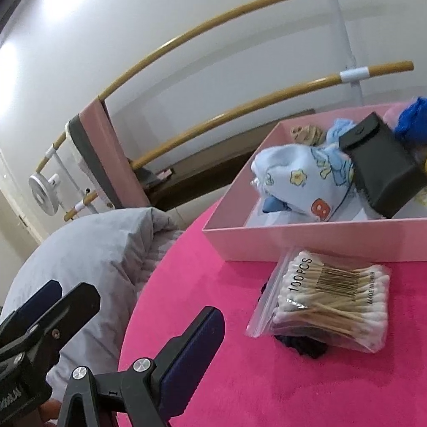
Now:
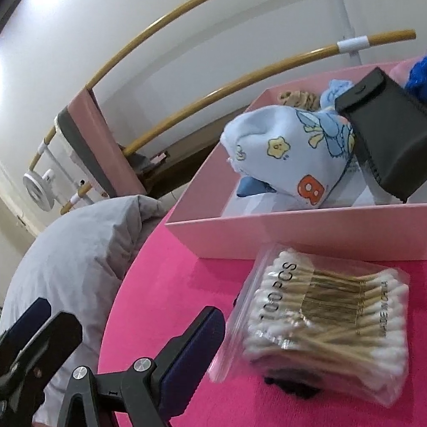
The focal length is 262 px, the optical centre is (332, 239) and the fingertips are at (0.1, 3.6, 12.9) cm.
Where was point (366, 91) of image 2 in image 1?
[364, 133]
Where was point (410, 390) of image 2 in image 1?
[391, 349]
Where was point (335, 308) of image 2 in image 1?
[340, 286]
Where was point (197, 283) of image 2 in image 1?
[224, 280]
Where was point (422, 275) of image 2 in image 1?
[402, 270]
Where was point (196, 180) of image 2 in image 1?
[226, 197]
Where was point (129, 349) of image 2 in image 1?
[155, 336]
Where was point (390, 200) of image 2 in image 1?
[379, 217]
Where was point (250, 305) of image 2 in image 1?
[278, 285]
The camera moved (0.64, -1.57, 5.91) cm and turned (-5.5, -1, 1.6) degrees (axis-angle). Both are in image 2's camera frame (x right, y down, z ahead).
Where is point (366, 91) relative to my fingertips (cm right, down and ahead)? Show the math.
In image 1: (364, 133)
Lens distortion: too large to triangulate
Estimated depth ≈ 19.5 cm
Right of the camera ≈ 2.9 cm
Down from the camera ≈ -12.5 cm
Offset = (right, down, depth) - fingertips = (2.9, -12.5, 19.5) - (0.1, 3.6, 12.9) = (2.8, -16.1, 6.6) cm
Between the fingers? no
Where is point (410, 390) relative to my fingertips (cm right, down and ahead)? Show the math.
In image 1: (391, 349)
Lens distortion: too large to triangulate
Estimated depth ≈ 11.1 cm
Right of the camera ≈ 3.9 cm
Down from the camera ≈ 7.6 cm
Offset = (right, down, depth) - fingertips = (3.9, 7.6, 11.1) - (0.1, 3.6, 12.9) = (3.8, 4.0, -1.8) cm
Between the fingers? no
